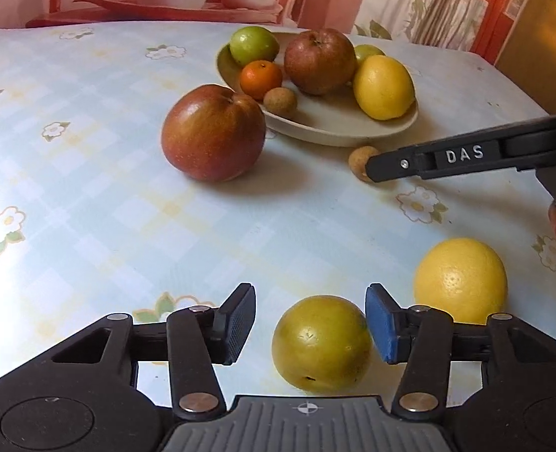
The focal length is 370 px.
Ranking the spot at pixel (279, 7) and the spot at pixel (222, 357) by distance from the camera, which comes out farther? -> the spot at pixel (279, 7)
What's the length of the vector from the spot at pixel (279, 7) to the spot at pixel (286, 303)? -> about 525 millimetres
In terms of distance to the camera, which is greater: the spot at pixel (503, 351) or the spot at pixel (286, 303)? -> the spot at pixel (286, 303)
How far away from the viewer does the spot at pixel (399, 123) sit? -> about 324 millimetres
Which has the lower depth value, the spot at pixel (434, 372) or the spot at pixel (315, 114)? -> the spot at pixel (434, 372)
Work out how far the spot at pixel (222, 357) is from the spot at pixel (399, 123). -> about 287 millimetres
